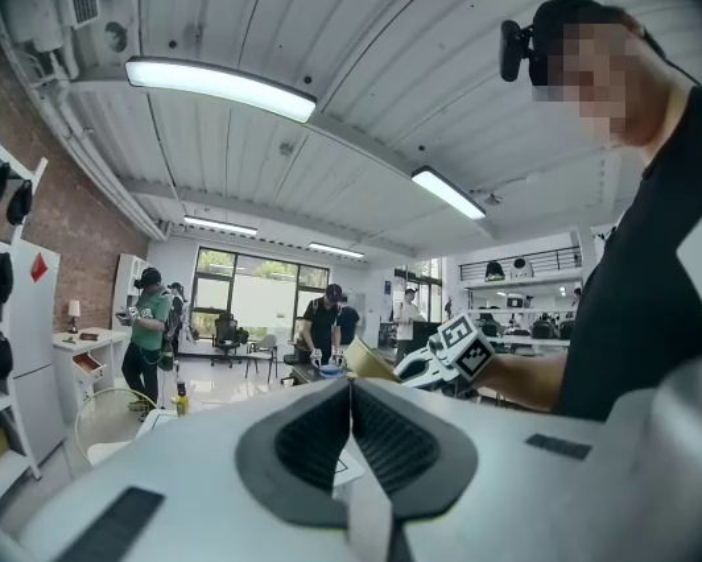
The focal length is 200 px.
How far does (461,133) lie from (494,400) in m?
3.48

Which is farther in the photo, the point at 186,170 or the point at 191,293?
the point at 191,293

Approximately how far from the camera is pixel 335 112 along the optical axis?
4.411 ft

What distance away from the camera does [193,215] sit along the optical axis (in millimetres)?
3047

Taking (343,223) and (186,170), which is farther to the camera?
(343,223)

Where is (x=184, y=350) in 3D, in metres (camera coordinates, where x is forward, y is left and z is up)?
(3.465, 3.644, -1.507)

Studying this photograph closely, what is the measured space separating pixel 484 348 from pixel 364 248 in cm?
422.7

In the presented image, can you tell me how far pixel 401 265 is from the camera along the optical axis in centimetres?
491.7

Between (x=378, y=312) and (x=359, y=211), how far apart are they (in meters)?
3.19

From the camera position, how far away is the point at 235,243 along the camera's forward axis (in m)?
4.21

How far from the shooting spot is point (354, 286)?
5.36 metres

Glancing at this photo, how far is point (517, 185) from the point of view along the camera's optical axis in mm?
1846

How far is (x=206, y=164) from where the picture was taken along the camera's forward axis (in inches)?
73.24

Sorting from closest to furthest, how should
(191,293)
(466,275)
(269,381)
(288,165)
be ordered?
(288,165), (269,381), (191,293), (466,275)

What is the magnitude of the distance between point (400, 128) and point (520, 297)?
2759mm

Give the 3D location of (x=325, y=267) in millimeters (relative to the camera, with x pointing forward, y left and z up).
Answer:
(5449, 708, 384)

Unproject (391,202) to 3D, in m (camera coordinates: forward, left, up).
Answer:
(2.711, -0.573, 1.121)

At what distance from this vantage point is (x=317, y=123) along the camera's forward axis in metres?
1.31

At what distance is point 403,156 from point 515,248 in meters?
5.42

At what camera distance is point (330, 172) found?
7.047 feet

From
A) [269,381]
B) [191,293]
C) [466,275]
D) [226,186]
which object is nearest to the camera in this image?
[226,186]

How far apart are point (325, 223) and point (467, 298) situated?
2.98 metres
